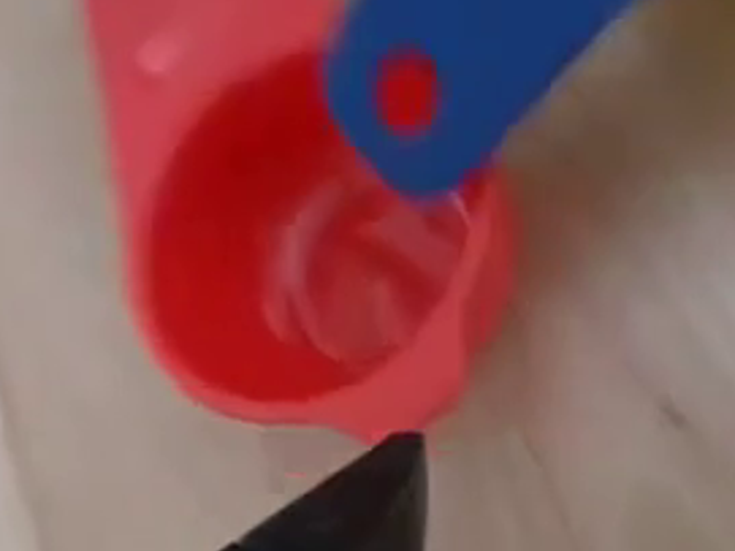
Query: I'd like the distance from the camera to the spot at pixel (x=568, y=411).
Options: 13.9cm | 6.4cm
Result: 13.9cm
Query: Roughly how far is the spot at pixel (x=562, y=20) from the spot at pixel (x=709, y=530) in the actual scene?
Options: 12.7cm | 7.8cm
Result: 7.8cm
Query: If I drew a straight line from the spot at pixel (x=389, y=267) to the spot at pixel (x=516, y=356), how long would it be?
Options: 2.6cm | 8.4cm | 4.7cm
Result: 2.6cm
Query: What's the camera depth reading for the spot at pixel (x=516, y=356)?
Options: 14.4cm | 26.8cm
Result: 14.4cm
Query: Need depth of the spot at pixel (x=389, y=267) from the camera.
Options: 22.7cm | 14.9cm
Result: 14.9cm
